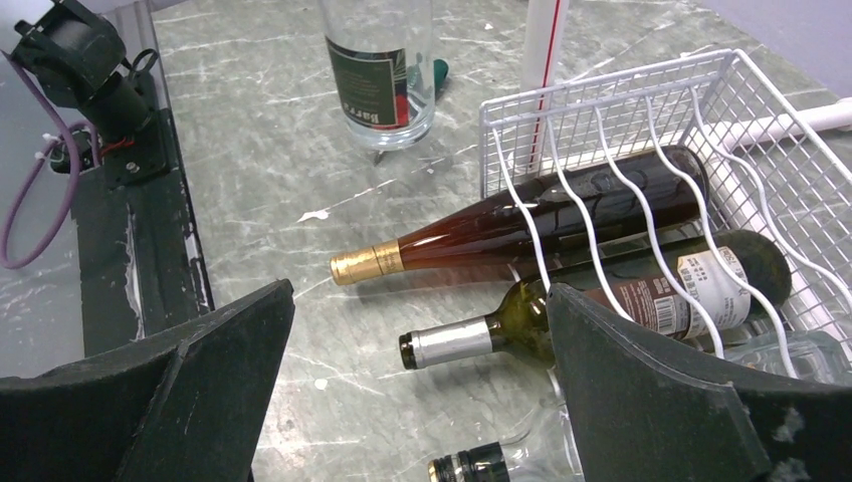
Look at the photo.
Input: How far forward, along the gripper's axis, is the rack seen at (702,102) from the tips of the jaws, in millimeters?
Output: 240 mm
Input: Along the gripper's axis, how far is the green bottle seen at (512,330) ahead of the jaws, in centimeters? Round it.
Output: 8 cm
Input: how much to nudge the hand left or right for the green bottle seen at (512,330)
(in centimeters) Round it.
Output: right by 6 cm
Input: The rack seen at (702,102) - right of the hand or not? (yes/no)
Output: yes
